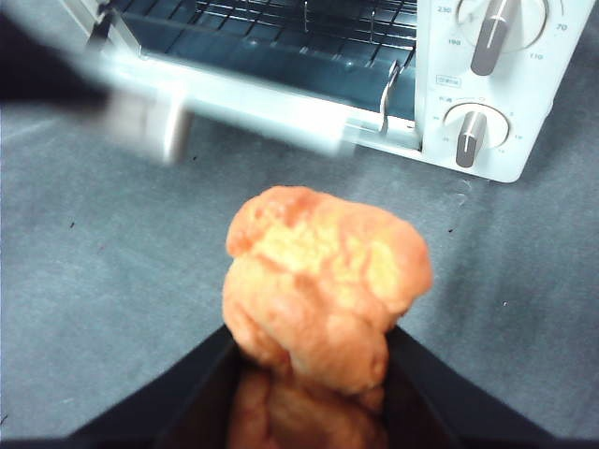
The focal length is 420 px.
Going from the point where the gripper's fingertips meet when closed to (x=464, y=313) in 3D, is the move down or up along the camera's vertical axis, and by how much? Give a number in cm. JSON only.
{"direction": "down", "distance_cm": 3.0}

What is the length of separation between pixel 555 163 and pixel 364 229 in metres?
0.27

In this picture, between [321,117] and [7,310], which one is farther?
[7,310]

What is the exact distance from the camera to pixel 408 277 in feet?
0.30

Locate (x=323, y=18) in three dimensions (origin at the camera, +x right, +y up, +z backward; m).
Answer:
(0.015, 0.189, -0.391)

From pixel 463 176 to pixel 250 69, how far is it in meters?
0.22

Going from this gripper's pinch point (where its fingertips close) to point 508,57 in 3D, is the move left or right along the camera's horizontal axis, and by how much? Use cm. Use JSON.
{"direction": "right", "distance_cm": 9.3}

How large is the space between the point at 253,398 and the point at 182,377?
0.71 inches

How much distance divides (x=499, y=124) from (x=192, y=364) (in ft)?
0.70

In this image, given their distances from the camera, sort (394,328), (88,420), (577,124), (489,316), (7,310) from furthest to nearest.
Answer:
1. (7,310)
2. (577,124)
3. (88,420)
4. (489,316)
5. (394,328)

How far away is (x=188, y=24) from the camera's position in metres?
0.42

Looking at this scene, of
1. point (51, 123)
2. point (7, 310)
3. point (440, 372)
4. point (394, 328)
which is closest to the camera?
point (440, 372)

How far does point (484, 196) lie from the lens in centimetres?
31.0

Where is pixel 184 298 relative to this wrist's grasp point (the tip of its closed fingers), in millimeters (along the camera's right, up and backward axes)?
(-94, -28, -200)

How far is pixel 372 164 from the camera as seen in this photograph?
1.121 ft

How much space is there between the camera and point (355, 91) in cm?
35.8

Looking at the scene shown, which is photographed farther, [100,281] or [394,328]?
[100,281]

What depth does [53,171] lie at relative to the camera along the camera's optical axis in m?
0.41

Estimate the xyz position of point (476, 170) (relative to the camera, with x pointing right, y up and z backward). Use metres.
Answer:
(0.113, 0.035, -0.281)

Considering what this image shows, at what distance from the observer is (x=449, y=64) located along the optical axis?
0.707 feet

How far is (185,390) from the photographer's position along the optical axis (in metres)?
0.08

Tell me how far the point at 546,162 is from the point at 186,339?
294 millimetres

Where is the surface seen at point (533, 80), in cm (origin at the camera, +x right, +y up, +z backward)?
(10.8, 6.8, -20.3)

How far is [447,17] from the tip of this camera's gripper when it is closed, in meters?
0.15

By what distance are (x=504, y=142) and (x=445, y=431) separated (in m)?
0.22

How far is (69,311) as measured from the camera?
339mm
